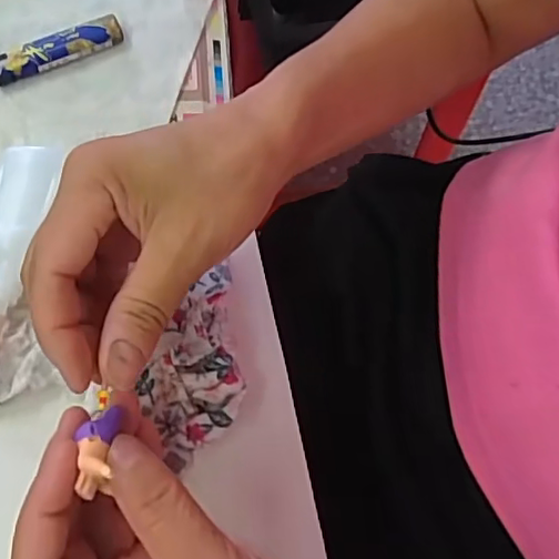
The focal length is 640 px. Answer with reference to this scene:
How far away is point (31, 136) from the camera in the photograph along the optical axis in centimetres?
33.1

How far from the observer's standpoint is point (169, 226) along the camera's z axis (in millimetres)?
233

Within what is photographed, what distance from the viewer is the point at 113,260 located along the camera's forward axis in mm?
277

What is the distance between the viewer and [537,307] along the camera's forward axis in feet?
1.111

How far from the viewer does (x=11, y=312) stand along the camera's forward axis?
29.7 centimetres

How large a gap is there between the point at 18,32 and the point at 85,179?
18.6 centimetres

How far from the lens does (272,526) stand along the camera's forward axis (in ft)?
1.006

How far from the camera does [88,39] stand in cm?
34.3

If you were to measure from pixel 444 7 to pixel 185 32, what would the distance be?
14.5cm

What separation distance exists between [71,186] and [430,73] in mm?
218

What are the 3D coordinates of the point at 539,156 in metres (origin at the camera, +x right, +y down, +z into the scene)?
(0.140, -0.073, 0.388)

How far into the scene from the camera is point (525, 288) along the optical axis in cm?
34.5

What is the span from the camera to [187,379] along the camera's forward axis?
0.294 meters

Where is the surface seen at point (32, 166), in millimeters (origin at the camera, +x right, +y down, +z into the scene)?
(-126, -57, 305)

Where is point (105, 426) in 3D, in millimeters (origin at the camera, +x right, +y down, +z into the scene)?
(-67, 53, 246)
